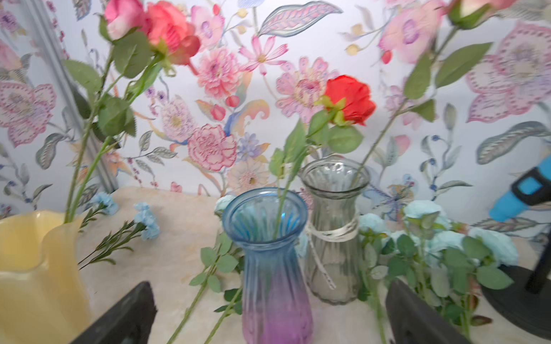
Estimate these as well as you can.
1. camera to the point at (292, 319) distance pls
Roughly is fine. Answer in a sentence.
Relative to the camera, the point at (292, 319) sits at a depth of 0.31 m.
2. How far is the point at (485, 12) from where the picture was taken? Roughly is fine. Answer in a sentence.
The distance between the lens and the point at (485, 12) is 0.27 m.
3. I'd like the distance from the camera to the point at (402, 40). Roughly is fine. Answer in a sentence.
The z-distance from the camera to the point at (402, 40) is 0.42 m.
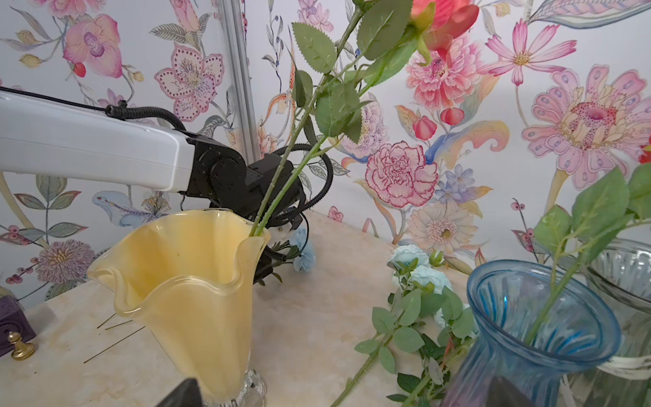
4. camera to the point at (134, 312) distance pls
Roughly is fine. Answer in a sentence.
Relative to the camera, the point at (134, 312) sits at a depth of 0.24 m.
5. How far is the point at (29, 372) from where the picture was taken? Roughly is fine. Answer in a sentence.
The distance between the lens and the point at (29, 372) is 0.46 m.
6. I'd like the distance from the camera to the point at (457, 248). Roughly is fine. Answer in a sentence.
The z-distance from the camera to the point at (457, 248) is 0.59 m.
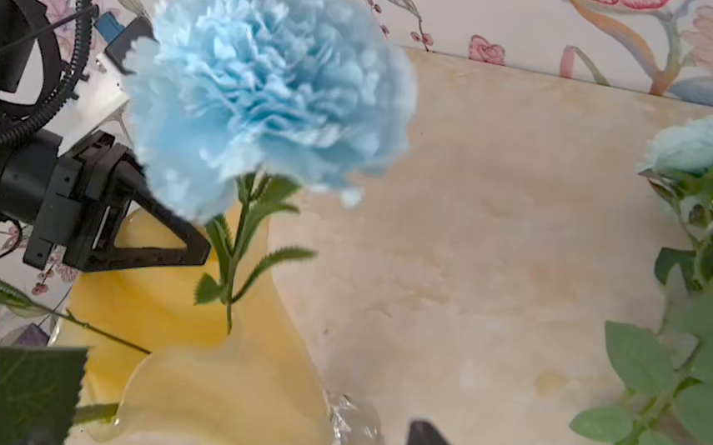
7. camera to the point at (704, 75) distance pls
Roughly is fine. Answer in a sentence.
Relative to the camera, the point at (704, 75) sits at a depth of 0.51 m.
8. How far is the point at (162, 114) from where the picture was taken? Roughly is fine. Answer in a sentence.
The distance between the lens and the point at (162, 114) is 0.15 m.
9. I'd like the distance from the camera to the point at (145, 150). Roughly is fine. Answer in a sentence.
The z-distance from the camera to the point at (145, 150) is 0.15 m.
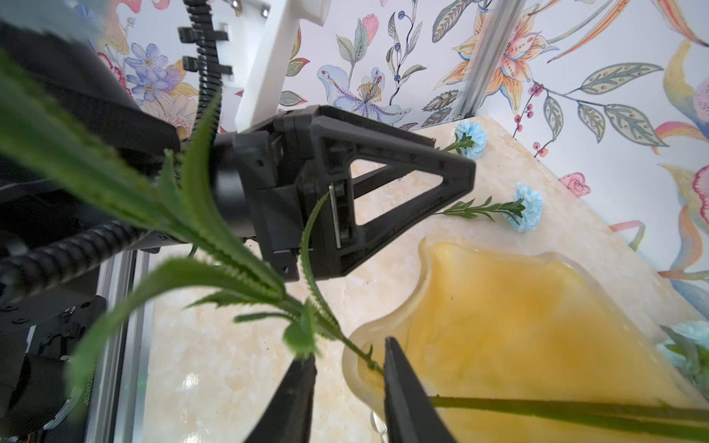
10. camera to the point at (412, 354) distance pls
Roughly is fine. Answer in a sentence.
Relative to the camera, the point at (412, 354) sits at a depth of 0.20 m.
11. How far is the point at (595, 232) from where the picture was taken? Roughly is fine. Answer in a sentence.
The distance between the lens and the point at (595, 232) is 0.43 m.
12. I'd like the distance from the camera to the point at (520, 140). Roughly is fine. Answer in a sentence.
The z-distance from the camera to the point at (520, 140) is 0.54 m.
